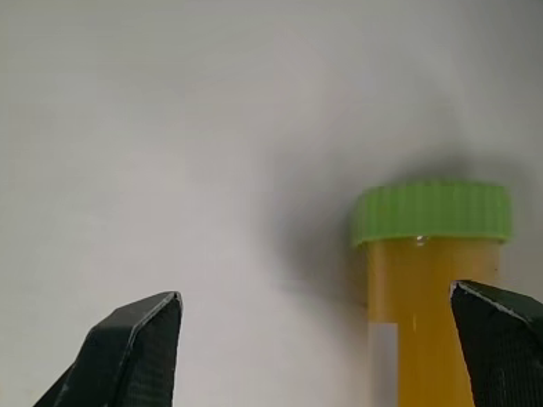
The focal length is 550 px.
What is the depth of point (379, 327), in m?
0.13
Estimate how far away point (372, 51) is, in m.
0.15
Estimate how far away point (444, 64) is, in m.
0.15
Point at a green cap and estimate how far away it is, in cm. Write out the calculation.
Position in the image: (416, 209)
Endpoints: (429, 182), (431, 236)
Apparent span = √((431 - 429)² + (236 - 182)²) = 54 px
Real span ≈ 1.3 cm
Depth = focal length · real span / apparent span = 550 · 1.3 / 54 = 13.2 cm
